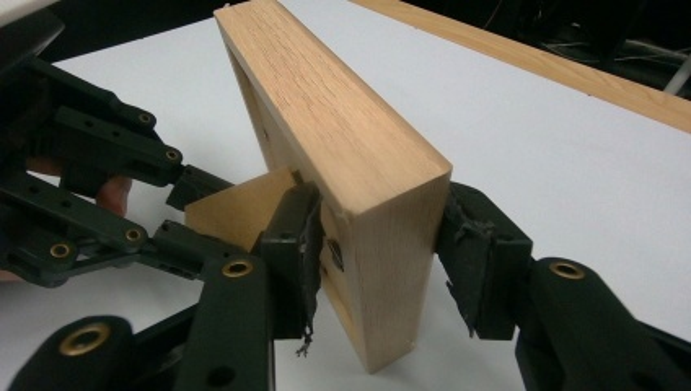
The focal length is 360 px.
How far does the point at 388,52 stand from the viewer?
0.372 meters

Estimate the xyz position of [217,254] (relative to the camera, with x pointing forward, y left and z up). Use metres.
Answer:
(0.147, 0.053, -0.025)

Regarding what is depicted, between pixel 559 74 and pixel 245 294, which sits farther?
pixel 559 74

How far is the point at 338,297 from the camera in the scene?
163 mm

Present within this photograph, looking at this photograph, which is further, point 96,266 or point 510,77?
point 510,77

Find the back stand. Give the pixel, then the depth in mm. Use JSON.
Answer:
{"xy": [237, 214], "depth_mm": 156}

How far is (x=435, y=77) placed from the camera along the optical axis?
0.337m

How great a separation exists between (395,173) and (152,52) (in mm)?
409

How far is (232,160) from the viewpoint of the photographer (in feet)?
0.859

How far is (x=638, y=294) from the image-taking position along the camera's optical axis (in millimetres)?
184

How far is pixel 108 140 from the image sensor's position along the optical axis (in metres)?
0.148

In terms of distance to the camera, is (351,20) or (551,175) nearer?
(551,175)

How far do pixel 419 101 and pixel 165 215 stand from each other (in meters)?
0.220

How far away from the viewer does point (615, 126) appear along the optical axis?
0.282m

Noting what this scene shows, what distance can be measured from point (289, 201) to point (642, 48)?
2196mm

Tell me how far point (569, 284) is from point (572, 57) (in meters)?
1.878

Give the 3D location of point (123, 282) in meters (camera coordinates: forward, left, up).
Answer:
(0.195, 0.123, -0.048)

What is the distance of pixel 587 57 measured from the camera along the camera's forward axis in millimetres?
1540
